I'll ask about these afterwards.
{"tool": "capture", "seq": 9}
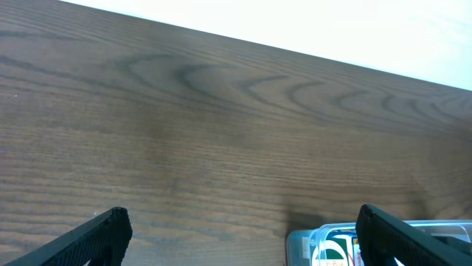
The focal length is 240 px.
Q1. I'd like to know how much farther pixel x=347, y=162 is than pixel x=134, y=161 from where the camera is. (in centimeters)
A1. ~11.6 centimetres

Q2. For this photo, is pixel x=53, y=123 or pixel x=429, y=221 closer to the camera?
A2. pixel x=53, y=123

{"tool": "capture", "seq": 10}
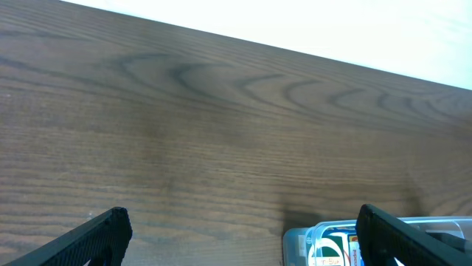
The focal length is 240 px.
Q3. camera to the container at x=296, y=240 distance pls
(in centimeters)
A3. ~32.0 centimetres

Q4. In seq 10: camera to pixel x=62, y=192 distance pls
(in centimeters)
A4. ~28.7 centimetres

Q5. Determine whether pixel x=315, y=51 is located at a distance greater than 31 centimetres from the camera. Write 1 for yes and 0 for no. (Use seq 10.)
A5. 1

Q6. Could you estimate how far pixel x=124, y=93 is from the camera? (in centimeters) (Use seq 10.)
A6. ~35.2 centimetres

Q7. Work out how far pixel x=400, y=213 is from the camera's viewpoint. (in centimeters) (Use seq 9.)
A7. ~43.9 centimetres

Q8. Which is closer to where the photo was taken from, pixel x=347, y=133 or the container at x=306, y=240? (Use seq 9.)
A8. the container at x=306, y=240

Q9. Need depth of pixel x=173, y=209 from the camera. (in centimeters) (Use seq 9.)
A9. ~32.0 centimetres

